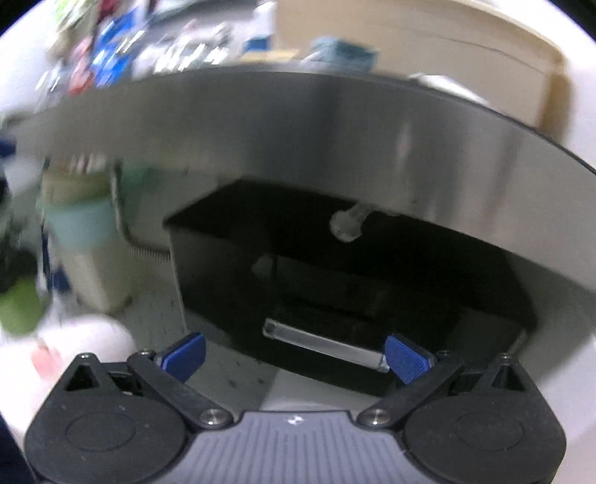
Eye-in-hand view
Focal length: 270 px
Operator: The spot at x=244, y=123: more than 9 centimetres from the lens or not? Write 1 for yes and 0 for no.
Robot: 1
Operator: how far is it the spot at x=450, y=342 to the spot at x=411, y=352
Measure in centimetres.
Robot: 21.4 centimetres
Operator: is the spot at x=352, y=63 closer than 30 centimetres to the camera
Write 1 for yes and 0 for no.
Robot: 1
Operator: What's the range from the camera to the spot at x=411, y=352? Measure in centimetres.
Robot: 9.9 centimetres
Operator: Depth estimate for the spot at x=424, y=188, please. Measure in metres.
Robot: 0.133 metres
